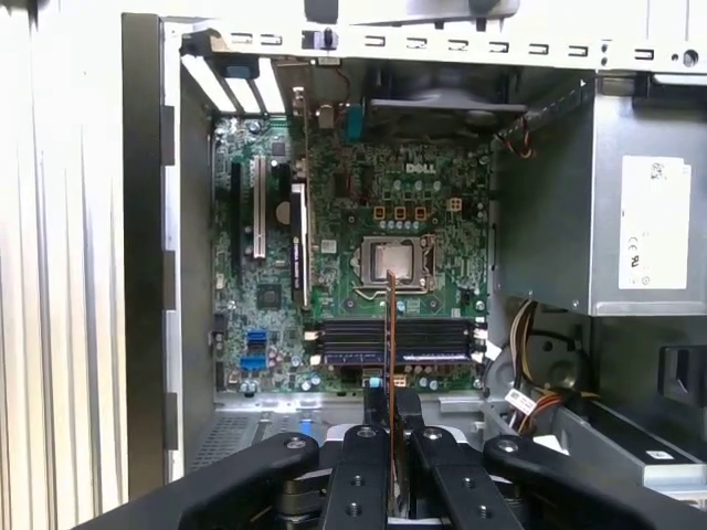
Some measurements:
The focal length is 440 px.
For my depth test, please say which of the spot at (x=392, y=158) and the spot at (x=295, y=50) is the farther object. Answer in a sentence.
Looking at the spot at (x=392, y=158) and the spot at (x=295, y=50), the one further back is the spot at (x=392, y=158).
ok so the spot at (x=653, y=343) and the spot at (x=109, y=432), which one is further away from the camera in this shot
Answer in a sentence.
Measured from the camera, the farther of the spot at (x=653, y=343) and the spot at (x=109, y=432) is the spot at (x=109, y=432).
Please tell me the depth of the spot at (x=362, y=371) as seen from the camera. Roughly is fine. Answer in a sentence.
The camera is separated from the spot at (x=362, y=371) by 15 inches.
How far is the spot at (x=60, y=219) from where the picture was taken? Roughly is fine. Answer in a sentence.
The estimated depth of the spot at (x=60, y=219) from the camera is 15 inches.
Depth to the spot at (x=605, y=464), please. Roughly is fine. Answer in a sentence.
The z-distance from the camera to the spot at (x=605, y=464) is 12 inches.
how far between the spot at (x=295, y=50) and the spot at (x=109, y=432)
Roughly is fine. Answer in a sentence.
Between the spot at (x=295, y=50) and the spot at (x=109, y=432), the distance is 15 inches.
